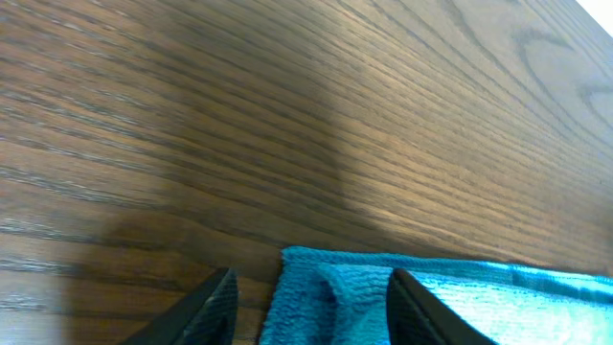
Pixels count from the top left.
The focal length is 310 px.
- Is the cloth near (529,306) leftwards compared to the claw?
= No
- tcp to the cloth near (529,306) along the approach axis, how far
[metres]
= 0.042
